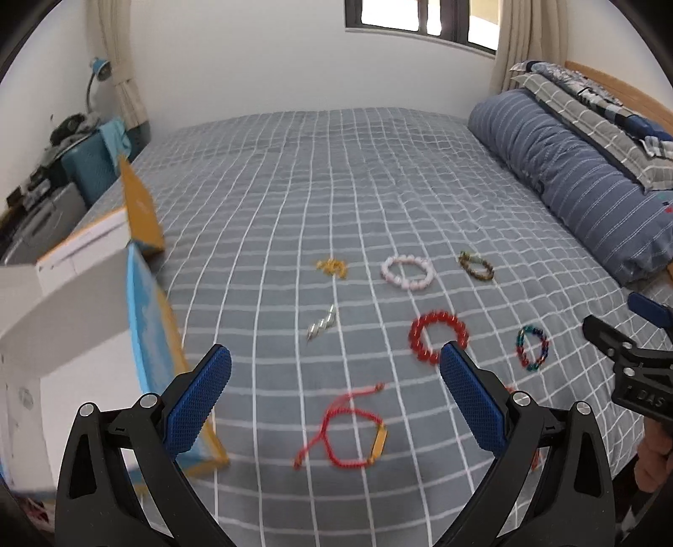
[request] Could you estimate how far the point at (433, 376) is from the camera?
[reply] 251 mm.
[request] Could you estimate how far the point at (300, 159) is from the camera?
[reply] 690 mm.
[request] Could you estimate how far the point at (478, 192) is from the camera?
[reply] 567 mm.
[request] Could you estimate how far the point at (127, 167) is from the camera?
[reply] 237 mm.
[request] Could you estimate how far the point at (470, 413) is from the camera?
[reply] 76 mm.
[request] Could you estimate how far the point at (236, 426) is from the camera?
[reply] 215 mm.
